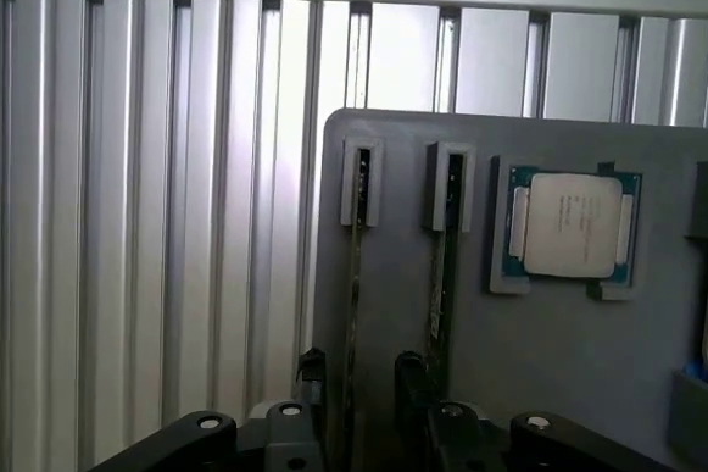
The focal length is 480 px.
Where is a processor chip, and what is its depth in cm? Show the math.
Location: (574, 210)
Endpoints: (568, 277), (577, 175)
Size in pixels = √((577 − 568)² + (277 − 175)²) = 102 px
Actual size ≈ 4.2 cm
Distance from the camera = focal length × actual size / size in pixels = 480 × 4.2 / 102 = 19.8 cm
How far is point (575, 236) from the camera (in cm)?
19.5
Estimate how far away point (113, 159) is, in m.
0.219
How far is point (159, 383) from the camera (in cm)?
22.4
